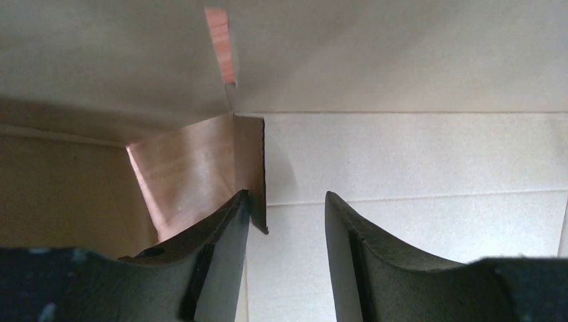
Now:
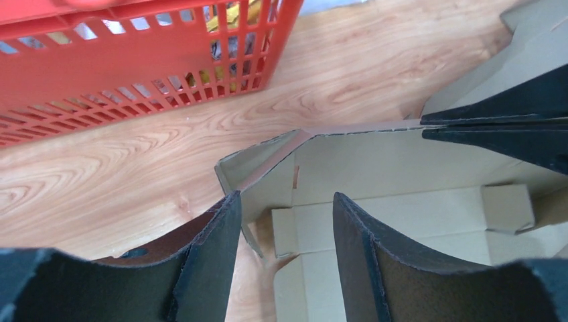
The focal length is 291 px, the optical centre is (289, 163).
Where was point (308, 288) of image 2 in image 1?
[251, 284]
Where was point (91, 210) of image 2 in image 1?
out of view
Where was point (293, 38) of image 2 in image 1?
out of view
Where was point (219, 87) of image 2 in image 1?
out of view
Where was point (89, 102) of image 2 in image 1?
out of view
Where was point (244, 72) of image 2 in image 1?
out of view
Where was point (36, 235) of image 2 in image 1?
out of view
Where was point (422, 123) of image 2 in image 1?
moved
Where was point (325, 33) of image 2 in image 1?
out of view
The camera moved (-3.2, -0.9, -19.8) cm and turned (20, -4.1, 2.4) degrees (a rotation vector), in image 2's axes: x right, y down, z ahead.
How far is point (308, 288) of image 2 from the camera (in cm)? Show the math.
Match in image 1: (251, 284)
Lens distortion: small
Without the rotation = (251, 284) rotated by (-20, 4.1, -2.4) degrees = (274, 430)
Shift in y = 430 − 288 = 142 px
Pixels from centre = 430 − 163 = 267 px
Depth = (focal length × move down − pixels from centre × move ahead) / shift = (291 × (-0.9) − 267 × (-19.8)) / 142 = (-261.9 − (-5286.6)) / 142 = 5024.7 / 142 = 35.4 cm
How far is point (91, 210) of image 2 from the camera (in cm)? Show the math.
Match in image 1: out of view, so can't triangulate
Depth by eye ≈ 34.6 cm
